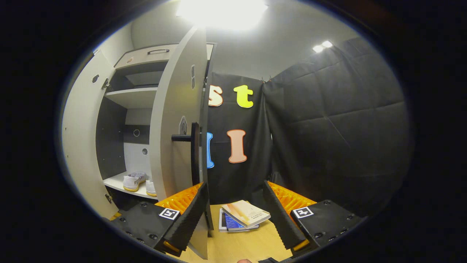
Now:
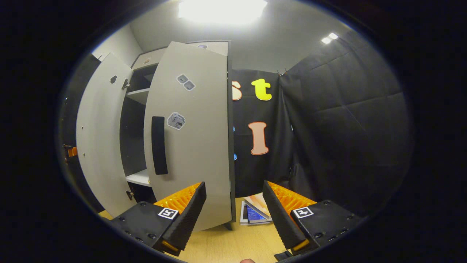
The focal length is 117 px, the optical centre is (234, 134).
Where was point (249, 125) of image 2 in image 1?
[228, 132]
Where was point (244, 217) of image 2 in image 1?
[223, 224]
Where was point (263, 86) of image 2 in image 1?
[246, 93]
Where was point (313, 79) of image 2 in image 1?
[297, 88]
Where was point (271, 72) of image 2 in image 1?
[256, 79]
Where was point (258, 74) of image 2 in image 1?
[242, 80]
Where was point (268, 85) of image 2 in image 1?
[251, 92]
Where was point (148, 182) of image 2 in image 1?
[123, 188]
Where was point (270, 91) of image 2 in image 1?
[252, 98]
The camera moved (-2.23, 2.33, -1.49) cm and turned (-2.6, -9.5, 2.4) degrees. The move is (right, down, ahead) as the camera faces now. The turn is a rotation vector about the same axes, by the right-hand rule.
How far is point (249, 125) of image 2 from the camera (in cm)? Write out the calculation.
Match in image 1: (228, 132)
Lens distortion: small
With the camera's turn undone = (228, 132) rotated by (2.6, 9.5, -2.4) degrees = (247, 126)
Shift in x = 247 - 249 = -2 px, too small to triangulate
Depth by eye ~ 91.1 cm
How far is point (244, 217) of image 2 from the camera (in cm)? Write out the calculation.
Match in image 1: (223, 224)
Lens distortion: too large to triangulate
Depth by eye ~ 50.3 cm
